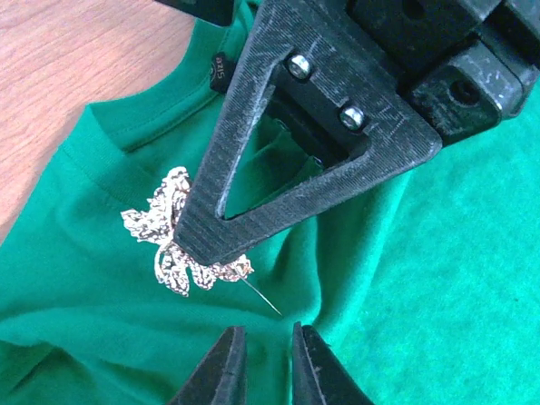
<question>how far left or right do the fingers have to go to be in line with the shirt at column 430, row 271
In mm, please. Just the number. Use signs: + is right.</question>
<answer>+77</answer>
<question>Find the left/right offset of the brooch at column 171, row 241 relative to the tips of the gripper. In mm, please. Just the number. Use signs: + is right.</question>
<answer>-31</answer>
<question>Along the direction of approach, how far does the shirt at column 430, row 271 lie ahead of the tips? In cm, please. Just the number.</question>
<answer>7.0</answer>
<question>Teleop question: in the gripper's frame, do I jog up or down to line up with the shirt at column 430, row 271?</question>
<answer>down</answer>
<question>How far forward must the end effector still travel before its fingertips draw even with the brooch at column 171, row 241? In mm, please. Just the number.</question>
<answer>28</answer>
